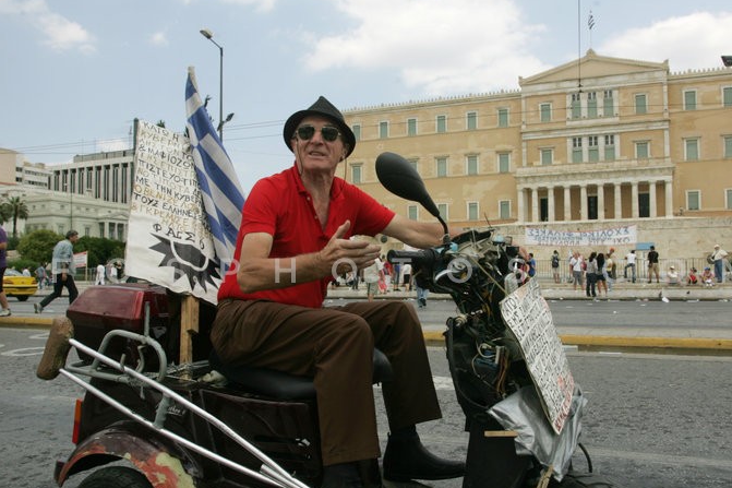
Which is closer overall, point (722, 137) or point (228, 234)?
point (228, 234)

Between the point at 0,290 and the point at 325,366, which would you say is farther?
the point at 0,290

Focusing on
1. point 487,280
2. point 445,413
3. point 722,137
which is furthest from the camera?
point 722,137

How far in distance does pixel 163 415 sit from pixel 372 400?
2.56ft

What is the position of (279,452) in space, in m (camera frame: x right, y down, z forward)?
(-0.29, 0.71, 2.21)

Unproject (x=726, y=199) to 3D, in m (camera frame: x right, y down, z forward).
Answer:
(34.91, -4.34, 61.65)

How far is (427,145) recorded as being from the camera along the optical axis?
7362 cm

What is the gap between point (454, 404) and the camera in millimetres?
4995

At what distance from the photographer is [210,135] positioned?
311 centimetres

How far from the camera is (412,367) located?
2.48 meters

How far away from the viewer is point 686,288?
25.0m

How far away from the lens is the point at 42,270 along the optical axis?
3880 centimetres

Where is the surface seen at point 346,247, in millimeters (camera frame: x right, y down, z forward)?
(-62, 11, 2123)

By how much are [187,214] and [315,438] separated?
129 cm

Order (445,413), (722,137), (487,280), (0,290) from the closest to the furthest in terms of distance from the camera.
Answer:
1. (487,280)
2. (445,413)
3. (0,290)
4. (722,137)

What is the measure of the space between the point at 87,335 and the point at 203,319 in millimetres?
453

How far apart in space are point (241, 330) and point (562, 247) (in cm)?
4763

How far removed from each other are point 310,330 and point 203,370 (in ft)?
2.17

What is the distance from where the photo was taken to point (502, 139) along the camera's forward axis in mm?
70643

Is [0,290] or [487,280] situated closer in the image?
[487,280]

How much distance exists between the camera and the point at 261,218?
2417 mm

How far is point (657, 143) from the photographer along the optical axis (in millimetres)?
64194

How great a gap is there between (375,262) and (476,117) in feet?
237
